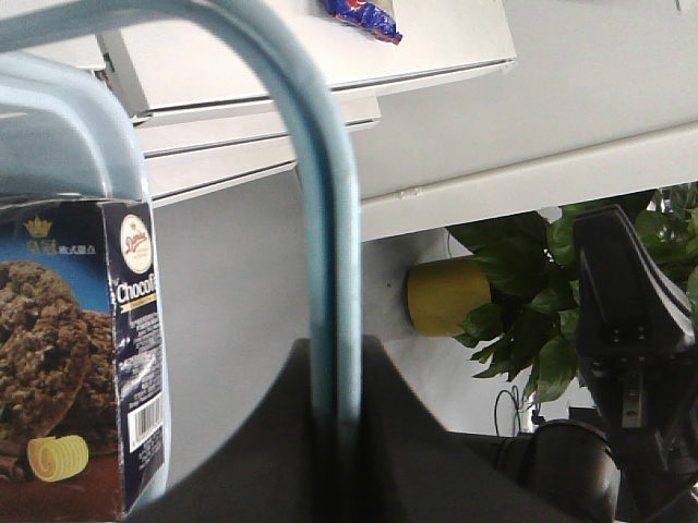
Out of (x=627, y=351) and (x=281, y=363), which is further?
(x=281, y=363)

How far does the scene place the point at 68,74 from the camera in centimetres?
21.4

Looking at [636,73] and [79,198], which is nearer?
[79,198]

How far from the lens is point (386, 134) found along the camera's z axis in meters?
1.268

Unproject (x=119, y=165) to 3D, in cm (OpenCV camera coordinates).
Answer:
(-9.5, -3.2, 23.6)

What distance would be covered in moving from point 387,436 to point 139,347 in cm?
16.6

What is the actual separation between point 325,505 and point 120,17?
0.093 metres

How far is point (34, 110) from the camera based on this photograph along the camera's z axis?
0.215m

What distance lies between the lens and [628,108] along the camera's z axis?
1033 millimetres

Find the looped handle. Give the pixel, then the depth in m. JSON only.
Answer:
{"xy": [327, 218], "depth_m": 0.089}

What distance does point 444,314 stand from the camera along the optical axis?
165.7cm

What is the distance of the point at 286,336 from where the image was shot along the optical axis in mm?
1368

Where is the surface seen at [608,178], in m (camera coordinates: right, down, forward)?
(0.540, -0.123, 1.087)

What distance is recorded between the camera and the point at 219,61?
1.318 feet

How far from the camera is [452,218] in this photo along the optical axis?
128.1cm

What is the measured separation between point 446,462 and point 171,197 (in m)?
0.991

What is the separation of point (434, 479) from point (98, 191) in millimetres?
209

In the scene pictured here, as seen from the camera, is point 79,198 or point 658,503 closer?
point 79,198
